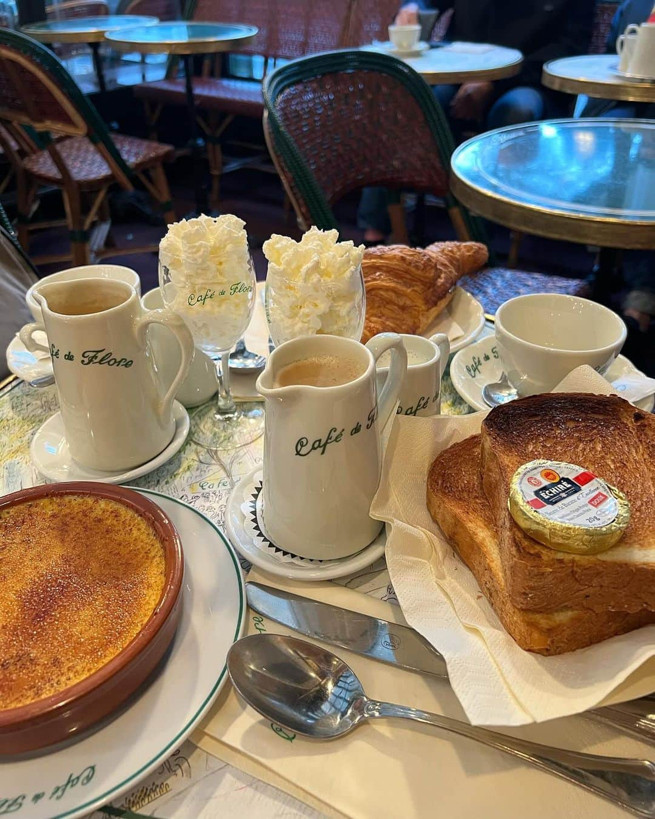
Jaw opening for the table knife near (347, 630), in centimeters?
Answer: 1.7cm.
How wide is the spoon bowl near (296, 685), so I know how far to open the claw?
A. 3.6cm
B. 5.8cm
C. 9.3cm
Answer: A
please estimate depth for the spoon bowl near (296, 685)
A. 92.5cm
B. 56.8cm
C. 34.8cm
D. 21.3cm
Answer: C
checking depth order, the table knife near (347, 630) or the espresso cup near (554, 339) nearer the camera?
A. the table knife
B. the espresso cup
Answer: A
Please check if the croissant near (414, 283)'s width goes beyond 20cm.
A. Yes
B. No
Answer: B
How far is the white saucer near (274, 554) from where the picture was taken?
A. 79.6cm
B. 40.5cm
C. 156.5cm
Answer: B
